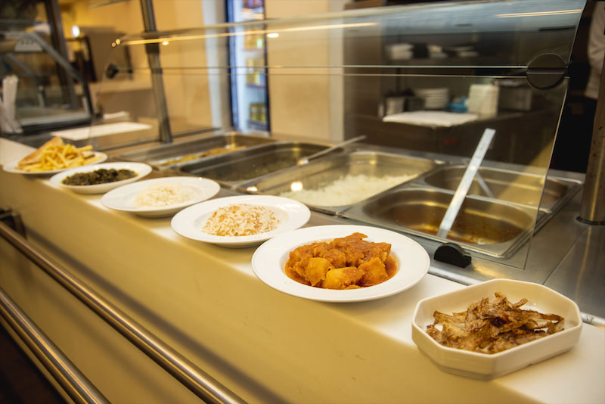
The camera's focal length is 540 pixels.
The true length of the octagonal white bowl, not its pixel size, is 190 millimetres.
